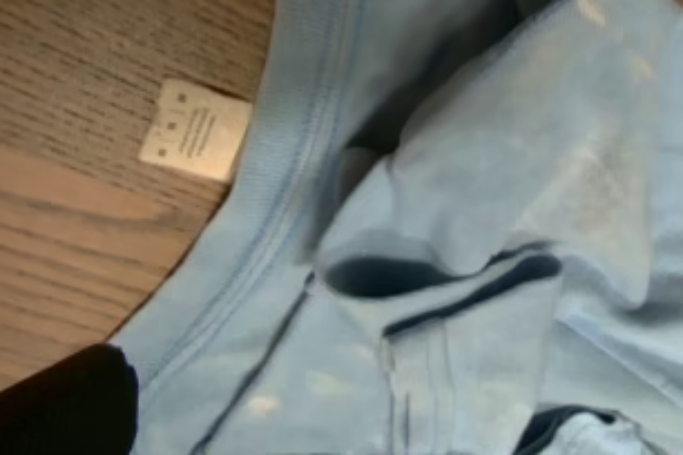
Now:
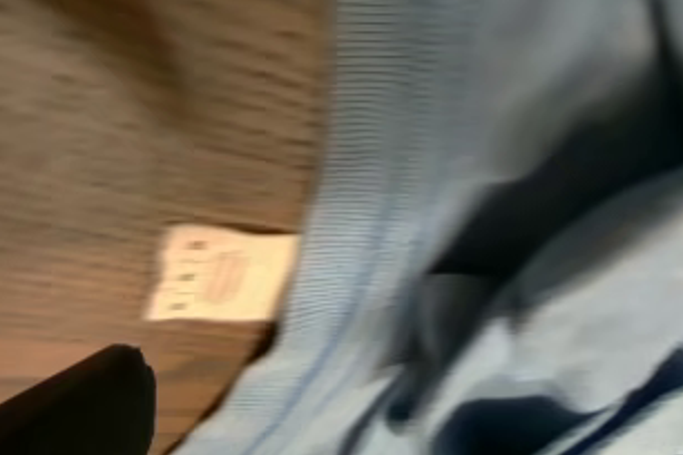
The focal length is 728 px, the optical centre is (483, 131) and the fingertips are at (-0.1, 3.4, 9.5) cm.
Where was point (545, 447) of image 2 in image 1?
[421, 291]
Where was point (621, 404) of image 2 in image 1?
[487, 277]
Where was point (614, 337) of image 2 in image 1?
[469, 189]
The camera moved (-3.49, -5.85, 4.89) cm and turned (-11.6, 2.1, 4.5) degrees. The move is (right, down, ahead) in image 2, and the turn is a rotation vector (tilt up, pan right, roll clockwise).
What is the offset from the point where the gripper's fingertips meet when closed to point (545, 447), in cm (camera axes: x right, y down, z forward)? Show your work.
Match in image 1: (421, 291)
Lens distortion: small
With the camera's turn undone = (421, 291) rotated by (11.6, -2.1, -4.5) degrees = (403, 147)
Disparity in y = 147 - 447 = -300 px
Pixels from centre = 147 - 131 = 16 px
Depth = (focal length · move down - pixels from centre · move ahead) / disparity = (728 · (-5.85) - 16 · 4.89) / (-300) = (-4258.8 - 78.24) / (-300) = -4337.04 / (-300) = 14.5 cm
Right of the camera = (x - centre x) · depth / focal length = (545 - 483) · 14.5 / 728 = 1.2 cm
Down from the camera = (y - centre y) · depth / focal length = (447 - 131) · 14.5 / 728 = 6.3 cm
From the fingertips = (right, down, depth) - fingertips = (1.2, 6.3, 14.5) - (-0.1, 3.4, 9.5) = (1.3, 2.9, 5.0) cm
If I closed now, would that point be between the fingertips? no
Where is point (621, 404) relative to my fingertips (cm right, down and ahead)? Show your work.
Match in image 1: (487, 277)
Lens distortion: small
With the camera's turn undone = (487, 277) rotated by (11.6, -2.1, -4.5) degrees = (466, 128)
Disparity in y = 128 - 404 = -276 px
Pixels from centre = 128 - 131 = -3 px
Depth = (focal length · move down - pixels from centre · move ahead) / disparity = (728 · (-5.85) - (-3) · 4.89) / (-276) = (-4258.8 - (-14.67)) / (-276) = -4244.13 / (-276) = 15.4 cm
Right of the camera = (x - centre x) · depth / focal length = (621 - 483) · 15.4 / 728 = 2.9 cm
Down from the camera = (y - centre y) · depth / focal length = (404 - 131) · 15.4 / 728 = 5.8 cm
From the fingertips = (right, down, depth) - fingertips = (2.9, 5.8, 15.4) - (-0.1, 3.4, 9.5) = (3.0, 2.4, 5.9) cm
If I closed now, would that point be between the fingertips? no
